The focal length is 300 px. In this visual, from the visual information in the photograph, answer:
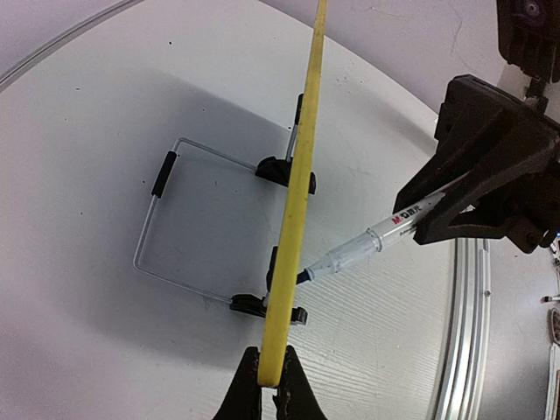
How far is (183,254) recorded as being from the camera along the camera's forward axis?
0.276 meters

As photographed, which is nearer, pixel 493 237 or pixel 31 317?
pixel 493 237

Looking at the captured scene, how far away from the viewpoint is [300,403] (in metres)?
0.060

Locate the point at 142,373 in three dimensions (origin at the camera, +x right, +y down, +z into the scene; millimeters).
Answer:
(-113, 145, 212)

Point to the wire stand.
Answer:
[164, 175]

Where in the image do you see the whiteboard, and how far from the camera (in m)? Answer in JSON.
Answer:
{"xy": [359, 306], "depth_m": 0.317}

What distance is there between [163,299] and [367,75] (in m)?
0.570

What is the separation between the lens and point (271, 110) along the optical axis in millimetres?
411

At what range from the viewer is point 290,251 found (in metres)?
0.075

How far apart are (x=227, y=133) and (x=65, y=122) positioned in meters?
0.207

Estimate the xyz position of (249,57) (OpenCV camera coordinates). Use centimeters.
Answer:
(-3.8, -24.6, 45.6)

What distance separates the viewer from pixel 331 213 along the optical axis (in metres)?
0.363

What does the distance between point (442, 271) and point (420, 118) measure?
0.348 metres

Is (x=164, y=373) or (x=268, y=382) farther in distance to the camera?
(x=164, y=373)

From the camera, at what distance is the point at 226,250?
29.4cm

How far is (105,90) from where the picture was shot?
1.076ft

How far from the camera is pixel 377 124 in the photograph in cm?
49.4

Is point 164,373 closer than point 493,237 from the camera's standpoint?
No
